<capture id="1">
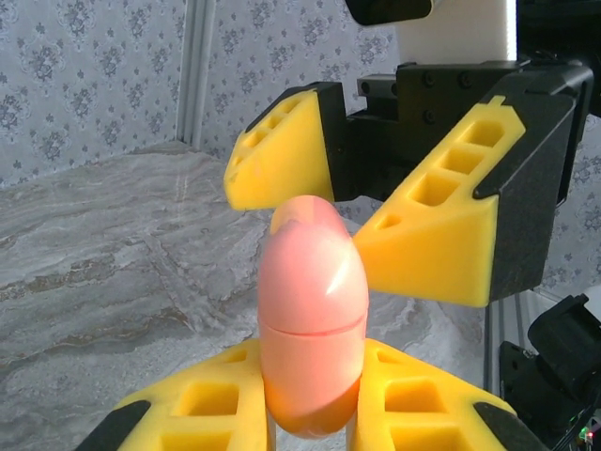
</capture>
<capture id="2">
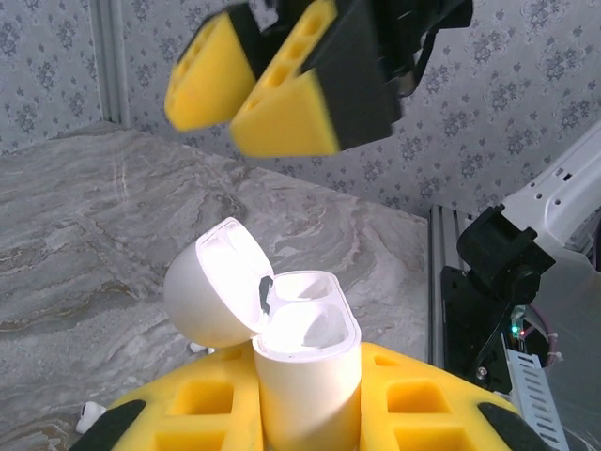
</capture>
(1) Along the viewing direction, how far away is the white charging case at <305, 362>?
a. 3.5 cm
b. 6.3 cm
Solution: b. 6.3 cm
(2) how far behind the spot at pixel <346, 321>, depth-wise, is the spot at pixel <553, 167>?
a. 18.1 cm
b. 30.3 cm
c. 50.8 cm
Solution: b. 30.3 cm
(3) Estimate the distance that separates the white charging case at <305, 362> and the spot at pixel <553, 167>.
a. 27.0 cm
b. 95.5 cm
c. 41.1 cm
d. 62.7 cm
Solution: c. 41.1 cm
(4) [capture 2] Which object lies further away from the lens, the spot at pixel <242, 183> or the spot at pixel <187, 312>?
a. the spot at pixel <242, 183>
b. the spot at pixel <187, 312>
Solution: a. the spot at pixel <242, 183>
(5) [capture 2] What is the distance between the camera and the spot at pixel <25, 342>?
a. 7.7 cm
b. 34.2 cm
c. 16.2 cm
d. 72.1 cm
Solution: b. 34.2 cm
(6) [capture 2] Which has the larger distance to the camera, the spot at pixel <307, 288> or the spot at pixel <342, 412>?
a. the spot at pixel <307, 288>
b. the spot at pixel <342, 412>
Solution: a. the spot at pixel <307, 288>
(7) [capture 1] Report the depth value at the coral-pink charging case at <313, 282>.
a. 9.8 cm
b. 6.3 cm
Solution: b. 6.3 cm
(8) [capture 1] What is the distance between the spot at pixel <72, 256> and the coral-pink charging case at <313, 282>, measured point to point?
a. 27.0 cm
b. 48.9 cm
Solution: b. 48.9 cm
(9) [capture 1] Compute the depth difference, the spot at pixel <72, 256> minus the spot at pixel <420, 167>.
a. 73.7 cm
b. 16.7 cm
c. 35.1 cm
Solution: c. 35.1 cm
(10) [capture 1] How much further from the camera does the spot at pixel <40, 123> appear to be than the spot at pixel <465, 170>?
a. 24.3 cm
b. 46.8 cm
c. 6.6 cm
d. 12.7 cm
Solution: b. 46.8 cm
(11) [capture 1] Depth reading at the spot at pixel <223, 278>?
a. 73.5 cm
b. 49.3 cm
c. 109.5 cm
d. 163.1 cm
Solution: b. 49.3 cm
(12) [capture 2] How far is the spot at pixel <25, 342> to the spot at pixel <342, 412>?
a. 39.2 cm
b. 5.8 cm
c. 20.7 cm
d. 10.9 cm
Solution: a. 39.2 cm
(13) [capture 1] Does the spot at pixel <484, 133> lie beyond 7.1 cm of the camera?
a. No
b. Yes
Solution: b. Yes
